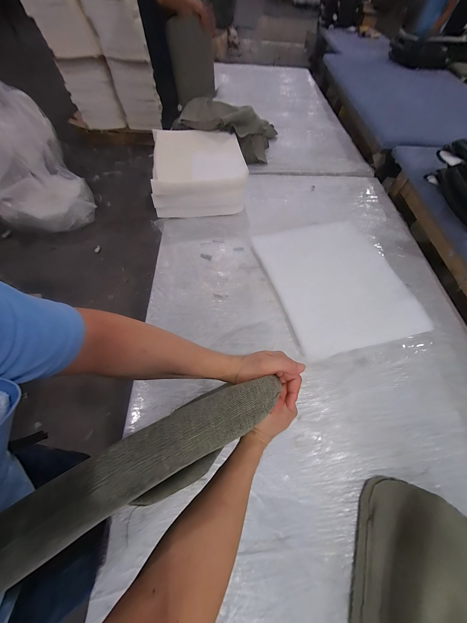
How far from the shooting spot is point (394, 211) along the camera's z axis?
1.057 meters

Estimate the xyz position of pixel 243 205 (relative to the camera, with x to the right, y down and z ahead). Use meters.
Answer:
(0.046, -0.512, 0.989)

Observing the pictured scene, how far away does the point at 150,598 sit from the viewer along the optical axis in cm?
21.9

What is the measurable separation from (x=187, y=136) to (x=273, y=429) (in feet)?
4.350

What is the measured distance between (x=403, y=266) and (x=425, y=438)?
65.5cm

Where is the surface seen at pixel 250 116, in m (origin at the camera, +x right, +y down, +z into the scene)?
(0.089, -1.044, 1.097)

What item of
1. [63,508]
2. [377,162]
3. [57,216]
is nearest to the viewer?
[63,508]

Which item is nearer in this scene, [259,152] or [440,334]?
[440,334]

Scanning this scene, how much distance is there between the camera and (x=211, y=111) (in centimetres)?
107.0

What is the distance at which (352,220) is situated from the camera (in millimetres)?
992

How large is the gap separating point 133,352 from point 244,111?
1.345m

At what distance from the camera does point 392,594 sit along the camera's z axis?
17.07 inches

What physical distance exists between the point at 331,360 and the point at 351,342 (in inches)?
3.74

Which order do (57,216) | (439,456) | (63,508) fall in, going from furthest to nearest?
(57,216), (439,456), (63,508)

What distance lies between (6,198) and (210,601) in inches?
97.23

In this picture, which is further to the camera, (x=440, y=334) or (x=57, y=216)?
(x=57, y=216)

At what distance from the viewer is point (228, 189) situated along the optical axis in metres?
0.909

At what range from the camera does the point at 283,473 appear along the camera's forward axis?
54.3 cm

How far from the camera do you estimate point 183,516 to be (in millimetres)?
283

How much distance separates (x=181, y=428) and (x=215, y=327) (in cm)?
48.4

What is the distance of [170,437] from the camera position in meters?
0.243

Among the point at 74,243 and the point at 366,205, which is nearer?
the point at 366,205

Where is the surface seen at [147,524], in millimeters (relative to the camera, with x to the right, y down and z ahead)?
(-206, 507, 488)
